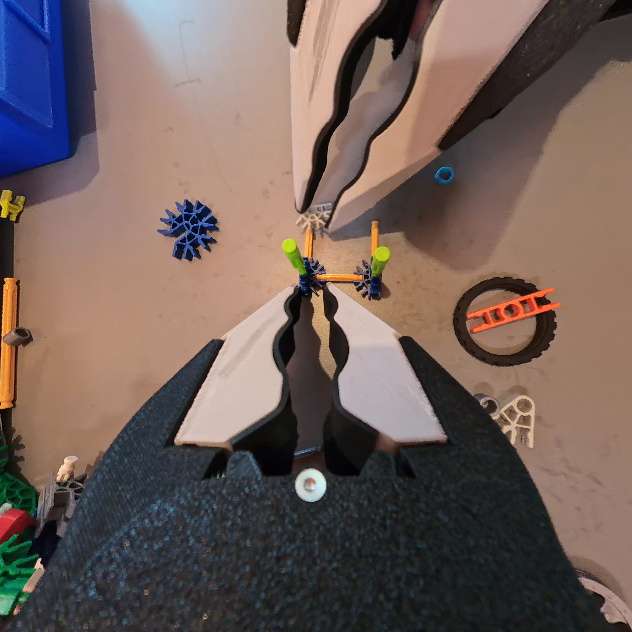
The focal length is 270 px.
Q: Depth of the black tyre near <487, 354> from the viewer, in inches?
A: 5
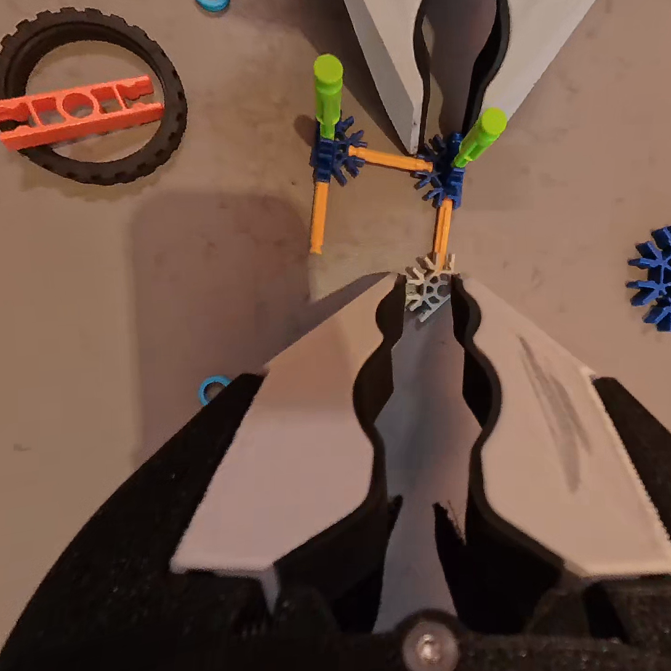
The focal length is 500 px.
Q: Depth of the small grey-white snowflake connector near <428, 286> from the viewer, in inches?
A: 6
